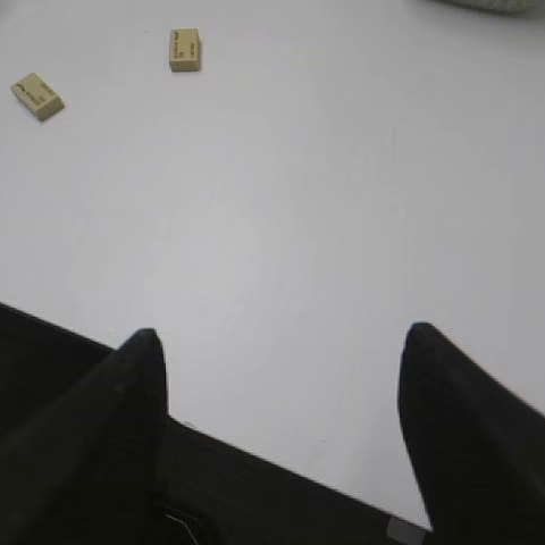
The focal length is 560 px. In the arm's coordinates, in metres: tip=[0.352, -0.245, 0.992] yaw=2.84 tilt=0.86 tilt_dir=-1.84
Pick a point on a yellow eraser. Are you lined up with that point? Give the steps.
Yellow eraser: pixel (31, 90)
Going straight down, the gripper lands at: (295, 455)
Gap right in the image: about -0.184 m
Gap up in the image: about 0.248 m
Image right, in the arm's axes = (cos(yaw), sin(yaw)) = (cos(2.84), sin(2.84)) = (-0.955, 0.297)
Image up, in the arm's axes = (-sin(yaw), cos(yaw)) = (-0.297, -0.955)
Move = gap right * image right + gap up * image up = -0.184 * (-0.955, 0.297) + 0.248 * (-0.297, -0.955) = (0.102, -0.291) m
New position = tip + move = (0.352, -0.245) + (0.102, -0.291) = (0.454, -0.536) m
Length of the move = sqrt(0.102^2 + (-0.291)^2) = 0.308 m
Lined up (within 0.02 m)? 0.308 >= 0.02, so no
